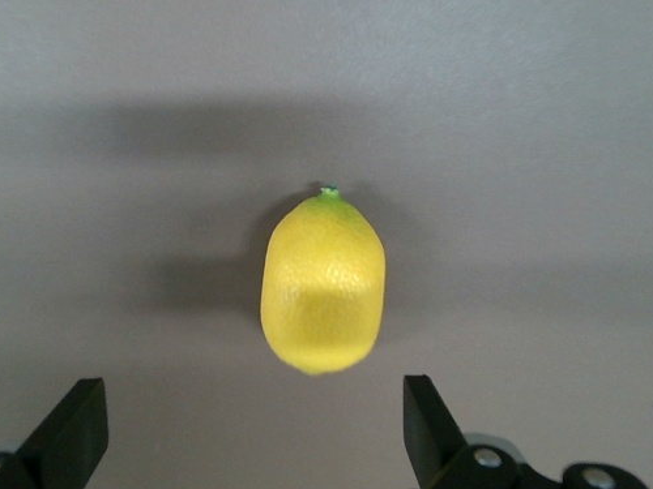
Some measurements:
In the real world, the longest dimension of the lemon @ <324, 282> is about 9.6cm.
To fit around the lemon @ <324, 282>, the fingers should spread 6.0cm.
From the lens, the lemon @ <324, 282> is about 23.3cm away.
